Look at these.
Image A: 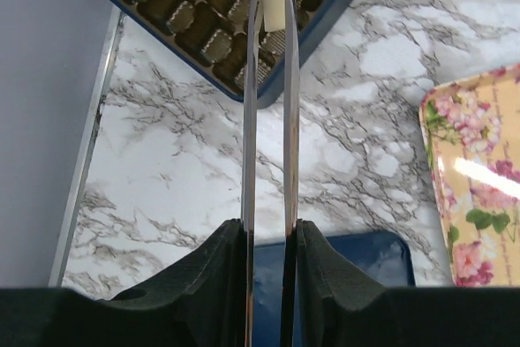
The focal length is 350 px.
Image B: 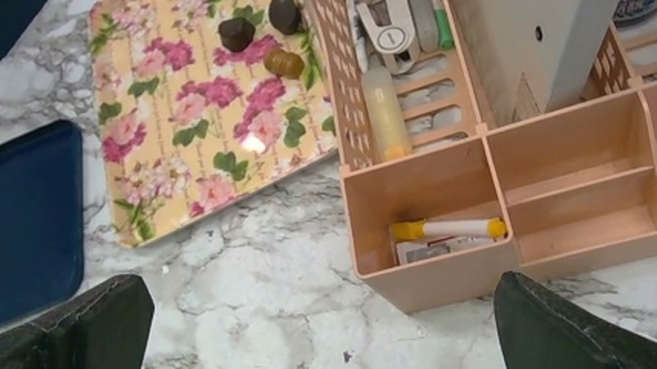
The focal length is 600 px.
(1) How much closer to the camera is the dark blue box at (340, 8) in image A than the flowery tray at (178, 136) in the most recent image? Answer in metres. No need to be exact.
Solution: 0.22 meters
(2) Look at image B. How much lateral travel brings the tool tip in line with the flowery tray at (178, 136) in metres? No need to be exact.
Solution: left 0.13 meters
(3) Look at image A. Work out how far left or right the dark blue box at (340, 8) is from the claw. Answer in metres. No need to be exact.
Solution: right 0.05 meters
